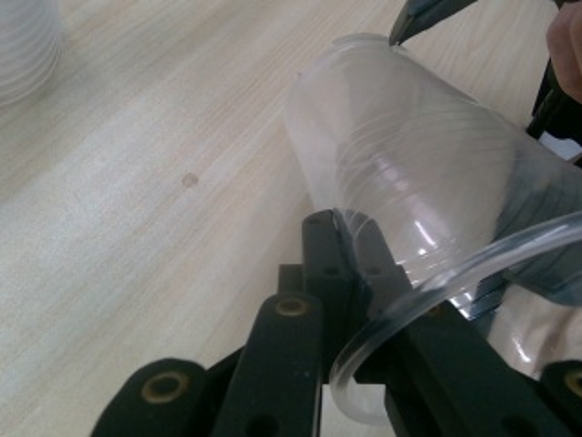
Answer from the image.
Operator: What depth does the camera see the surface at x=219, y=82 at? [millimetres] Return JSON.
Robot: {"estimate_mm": 182}
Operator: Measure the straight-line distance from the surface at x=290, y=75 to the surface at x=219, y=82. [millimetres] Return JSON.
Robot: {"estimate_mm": 40}
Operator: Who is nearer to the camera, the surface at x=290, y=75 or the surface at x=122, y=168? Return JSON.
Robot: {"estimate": "surface at x=122, y=168"}
